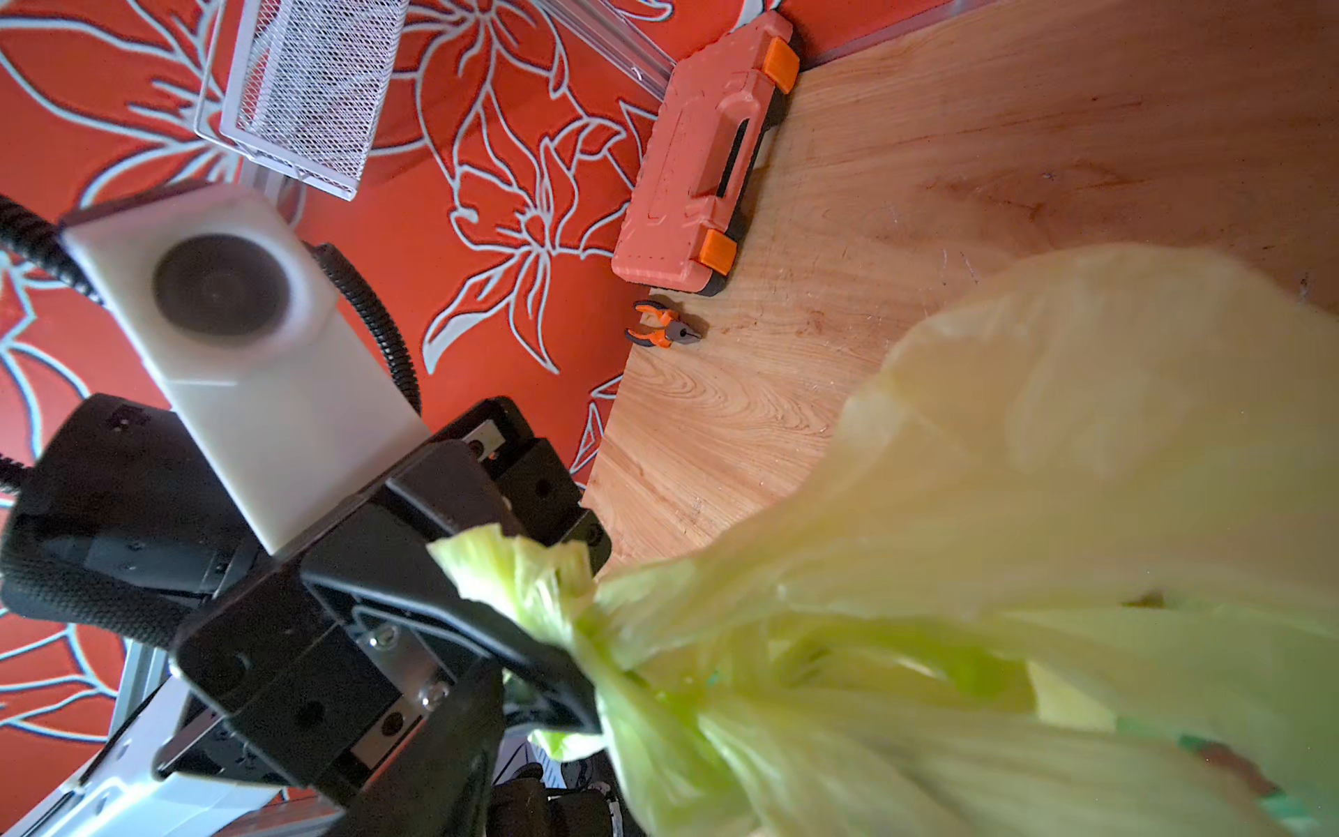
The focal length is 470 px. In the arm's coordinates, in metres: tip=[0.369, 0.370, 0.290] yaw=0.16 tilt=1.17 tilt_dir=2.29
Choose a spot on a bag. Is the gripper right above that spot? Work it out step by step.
Bag: at (839, 672)
Spot straight below the gripper: (658, 675)
Gap right in the picture ~ 0.033 m
Gap up in the picture ~ 0.002 m
Picture right, in the arm's axes = (cos(yaw), sin(yaw)) = (cos(0.16), sin(0.16)) = (0.987, 0.159)
Picture up, in the arm's axes = (-sin(yaw), cos(yaw)) = (-0.159, 0.987)
Move = gap right * picture right + gap up * picture up = 0.033 * (0.987, 0.159) + 0.002 * (-0.159, 0.987) = (0.032, 0.007) m
Target = tip + move = (0.369, 0.370) + (0.032, 0.007) = (0.401, 0.377) m
Distance to move = sqrt(0.032**2 + 0.007**2) = 0.033 m
Lined up (within 0.02 m)? 0.033 >= 0.02, so no
